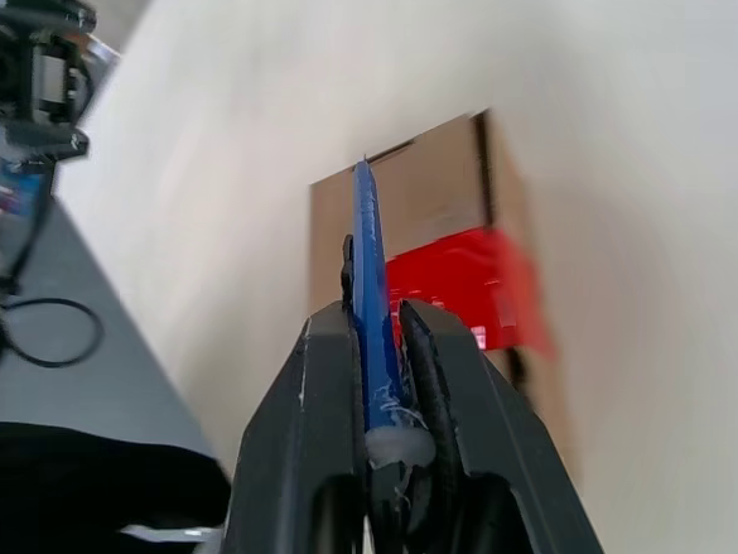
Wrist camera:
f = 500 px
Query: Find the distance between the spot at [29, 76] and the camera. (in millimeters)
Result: Close to 200 mm.
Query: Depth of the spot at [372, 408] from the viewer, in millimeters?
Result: Estimated at 67 mm.
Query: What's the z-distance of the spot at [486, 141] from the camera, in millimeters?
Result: 184 mm or so.
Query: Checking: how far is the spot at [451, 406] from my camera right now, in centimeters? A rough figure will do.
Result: It's roughly 6 cm from the lens.
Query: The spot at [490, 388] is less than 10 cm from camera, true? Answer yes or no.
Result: Yes.
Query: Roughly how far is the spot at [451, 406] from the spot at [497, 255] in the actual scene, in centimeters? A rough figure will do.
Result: That's roughly 11 cm.
